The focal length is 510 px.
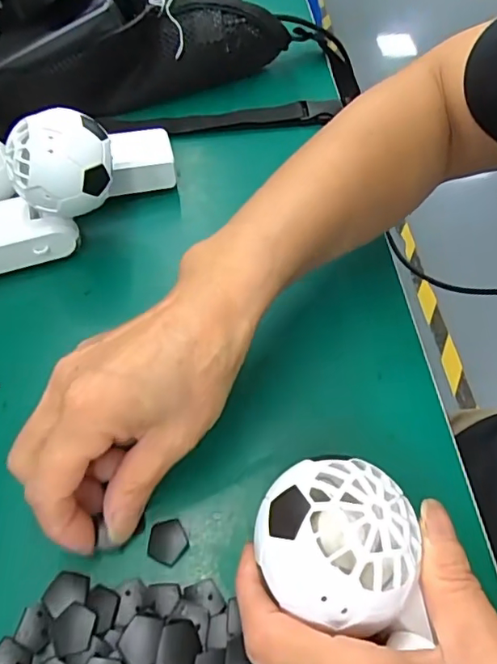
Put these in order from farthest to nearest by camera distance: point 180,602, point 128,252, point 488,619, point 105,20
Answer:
point 105,20 → point 128,252 → point 180,602 → point 488,619

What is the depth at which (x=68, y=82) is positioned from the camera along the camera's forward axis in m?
0.41

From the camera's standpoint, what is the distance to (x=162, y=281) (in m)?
0.35

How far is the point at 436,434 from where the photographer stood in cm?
28.3

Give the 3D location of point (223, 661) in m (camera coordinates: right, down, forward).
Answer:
(-0.010, 0.135, 0.223)

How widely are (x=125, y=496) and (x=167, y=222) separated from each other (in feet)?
0.67

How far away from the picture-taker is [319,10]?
2.12 meters

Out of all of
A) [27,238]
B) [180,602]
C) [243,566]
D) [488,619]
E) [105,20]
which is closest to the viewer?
[488,619]

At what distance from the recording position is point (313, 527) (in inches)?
7.29

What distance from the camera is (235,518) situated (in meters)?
0.26

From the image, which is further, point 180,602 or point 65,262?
point 65,262

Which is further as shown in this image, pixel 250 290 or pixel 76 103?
pixel 76 103

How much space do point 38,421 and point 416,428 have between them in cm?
19.3

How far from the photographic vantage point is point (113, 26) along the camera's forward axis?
396mm

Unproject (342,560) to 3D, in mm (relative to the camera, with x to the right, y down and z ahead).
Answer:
(32, 77, 180)

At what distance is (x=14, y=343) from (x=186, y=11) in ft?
1.01

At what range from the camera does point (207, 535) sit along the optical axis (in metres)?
0.25

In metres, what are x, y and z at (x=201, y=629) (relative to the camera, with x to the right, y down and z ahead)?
(-0.020, 0.125, 0.229)

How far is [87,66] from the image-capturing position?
408mm

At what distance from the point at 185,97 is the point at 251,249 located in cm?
28.2

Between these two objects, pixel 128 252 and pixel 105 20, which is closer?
pixel 128 252

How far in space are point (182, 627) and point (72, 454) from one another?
8.8cm

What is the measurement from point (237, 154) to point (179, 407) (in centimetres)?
26.7
